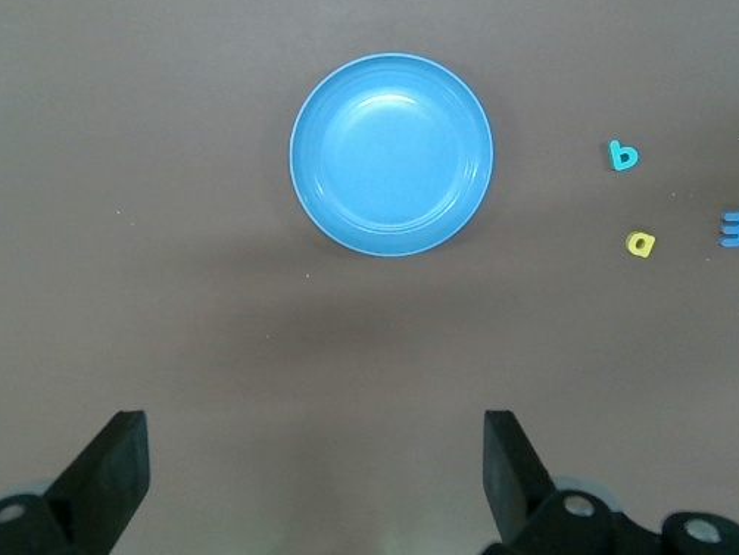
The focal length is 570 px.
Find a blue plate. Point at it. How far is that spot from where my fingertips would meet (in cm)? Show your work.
Where the fingertips would meet: at (317, 423), depth ≈ 16.4 cm
Blue plate: at (392, 153), depth ≈ 56.8 cm
Ahead = object depth − fingertip depth = 56.8 − 16.4 = 40.4 cm
Right of the fingertips ≈ 4.9 cm
Down from the fingertips ≈ -11.6 cm
Straight-line distance = √(ahead² + right² + down²) = √(40.4² + 4.9² + (-11.6)²) = 42.3 cm
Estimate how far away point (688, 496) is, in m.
0.65
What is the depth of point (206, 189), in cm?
58.1
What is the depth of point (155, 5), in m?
0.55
